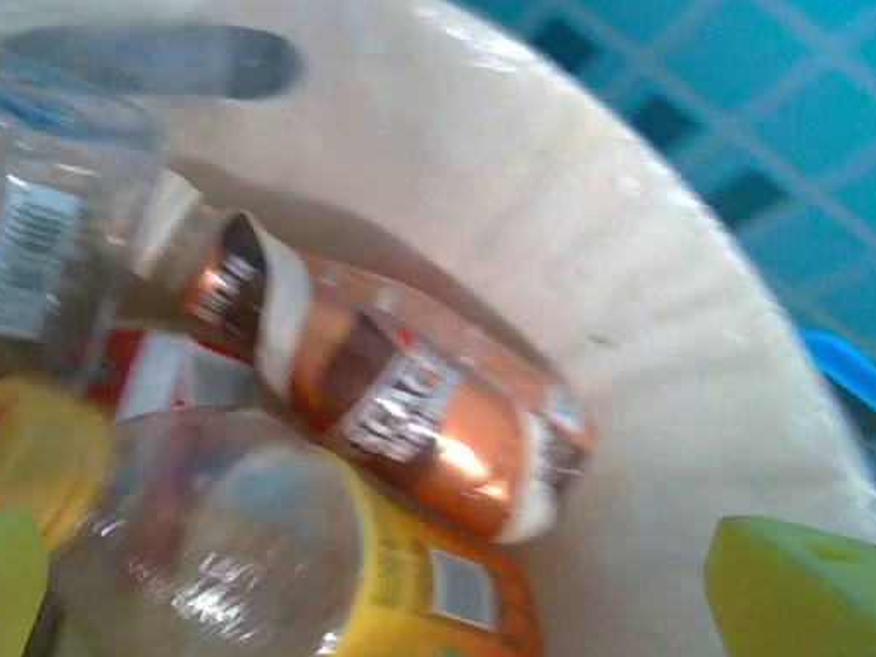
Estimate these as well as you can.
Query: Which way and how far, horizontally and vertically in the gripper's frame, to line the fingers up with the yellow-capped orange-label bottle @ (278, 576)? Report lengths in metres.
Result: 0.021 metres to the left, 0.053 metres down.
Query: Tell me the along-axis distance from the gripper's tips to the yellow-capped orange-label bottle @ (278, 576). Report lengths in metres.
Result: 0.040 metres.
